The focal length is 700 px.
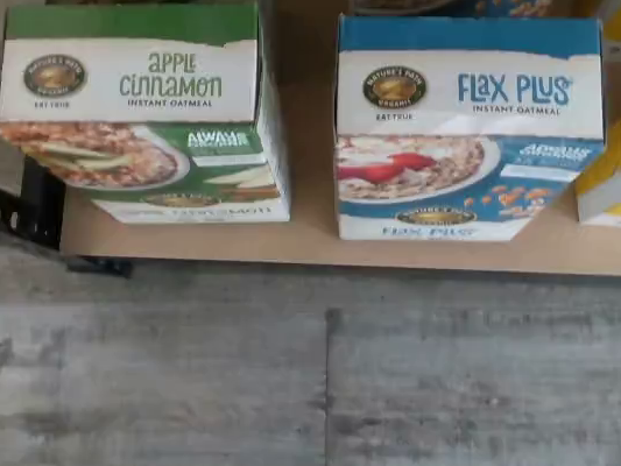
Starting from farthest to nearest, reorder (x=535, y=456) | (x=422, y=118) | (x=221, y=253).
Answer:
(x=535, y=456) > (x=221, y=253) > (x=422, y=118)

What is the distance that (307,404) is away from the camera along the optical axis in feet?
1.90

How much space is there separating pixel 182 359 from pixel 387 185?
28.8 cm

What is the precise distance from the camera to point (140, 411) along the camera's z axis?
23.20 inches

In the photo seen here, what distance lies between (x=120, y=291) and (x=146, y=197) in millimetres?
195

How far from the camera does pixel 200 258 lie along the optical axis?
52.7 cm

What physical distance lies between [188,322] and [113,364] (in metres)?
0.07

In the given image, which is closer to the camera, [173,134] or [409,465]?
[173,134]

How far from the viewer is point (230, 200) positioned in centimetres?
44.9

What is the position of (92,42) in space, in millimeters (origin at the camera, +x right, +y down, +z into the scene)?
(-104, -91, 341)

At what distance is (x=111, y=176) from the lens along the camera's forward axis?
39.6 centimetres

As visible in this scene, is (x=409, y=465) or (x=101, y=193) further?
(x=409, y=465)

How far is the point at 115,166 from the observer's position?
37.6cm

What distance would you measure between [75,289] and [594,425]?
0.45 m

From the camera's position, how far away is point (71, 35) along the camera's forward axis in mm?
342

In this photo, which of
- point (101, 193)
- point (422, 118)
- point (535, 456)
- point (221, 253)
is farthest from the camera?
point (535, 456)

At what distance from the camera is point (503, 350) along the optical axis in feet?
1.89

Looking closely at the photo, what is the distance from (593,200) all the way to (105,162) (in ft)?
1.06

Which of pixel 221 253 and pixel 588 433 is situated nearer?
pixel 221 253

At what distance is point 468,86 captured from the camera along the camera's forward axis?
323 millimetres

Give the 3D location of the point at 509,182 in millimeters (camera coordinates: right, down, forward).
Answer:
(107, -27, 375)

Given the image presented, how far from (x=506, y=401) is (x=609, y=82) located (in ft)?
0.86

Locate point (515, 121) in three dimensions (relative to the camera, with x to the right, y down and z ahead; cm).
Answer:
(9.3, -5.0, 31.8)
